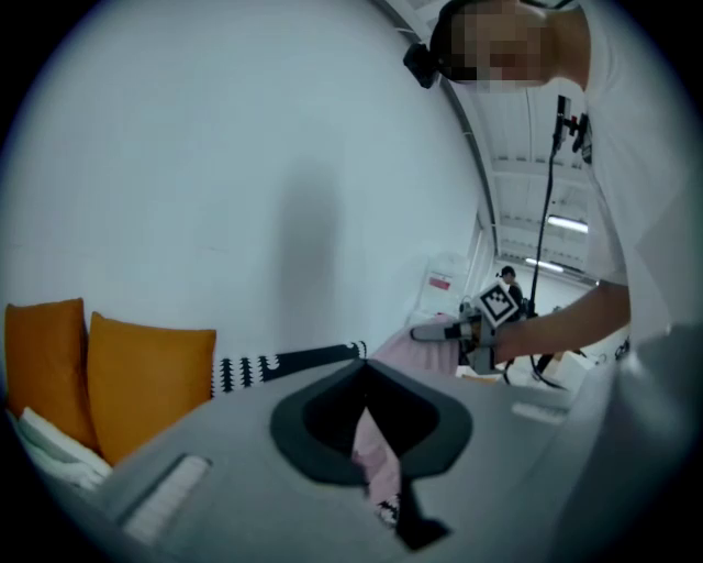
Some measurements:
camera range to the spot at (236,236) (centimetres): 42.2
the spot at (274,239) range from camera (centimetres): 49.9
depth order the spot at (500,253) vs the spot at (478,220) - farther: spot at (500,253)
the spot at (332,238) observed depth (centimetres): 63.8
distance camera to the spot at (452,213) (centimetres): 132.8
